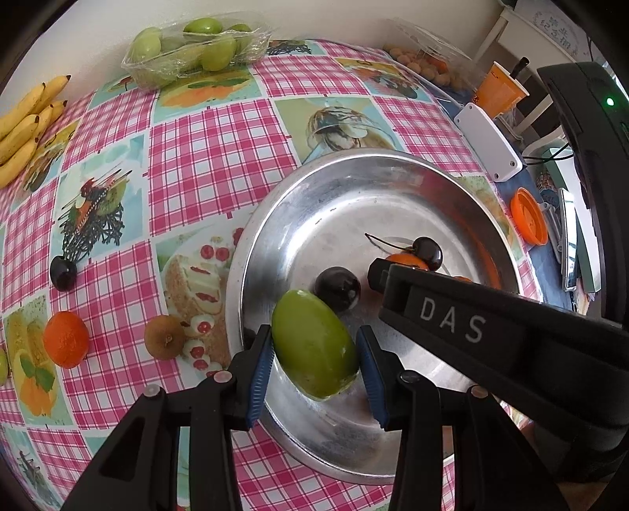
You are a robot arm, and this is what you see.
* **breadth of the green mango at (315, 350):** 1.3 inches
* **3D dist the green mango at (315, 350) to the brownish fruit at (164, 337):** 3.3 inches
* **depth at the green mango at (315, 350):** 3.8 inches
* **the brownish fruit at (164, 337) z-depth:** 4.4 inches
